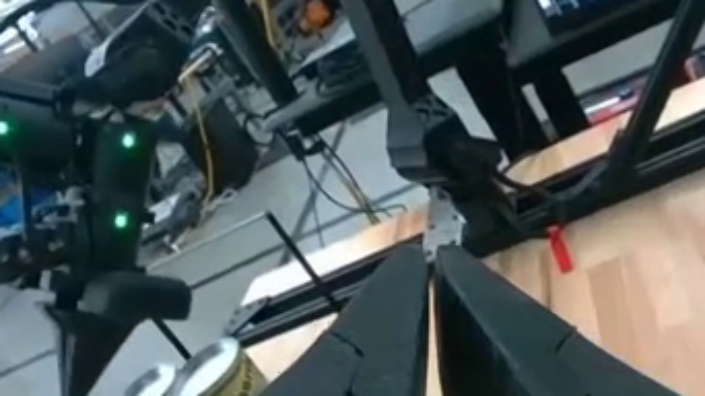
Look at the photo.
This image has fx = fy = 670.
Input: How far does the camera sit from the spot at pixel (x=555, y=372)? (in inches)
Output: 2.6
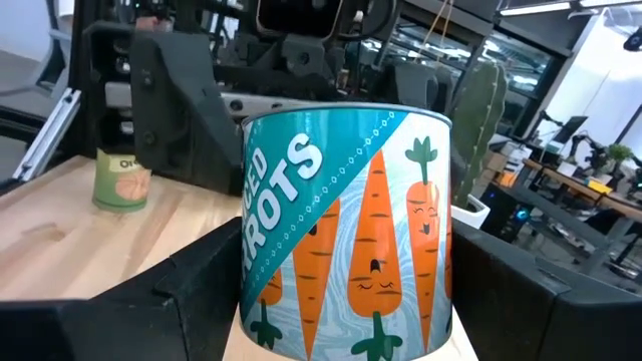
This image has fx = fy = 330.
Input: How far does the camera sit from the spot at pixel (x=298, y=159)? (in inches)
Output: 2.9
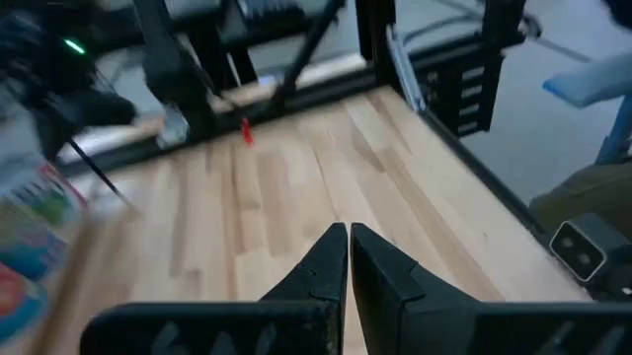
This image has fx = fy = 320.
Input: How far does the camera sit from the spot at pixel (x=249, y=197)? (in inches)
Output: 18.4
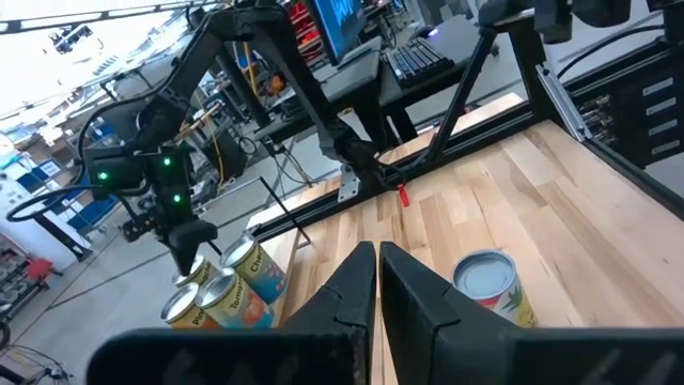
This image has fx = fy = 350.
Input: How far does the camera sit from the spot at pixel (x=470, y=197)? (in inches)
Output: 23.1
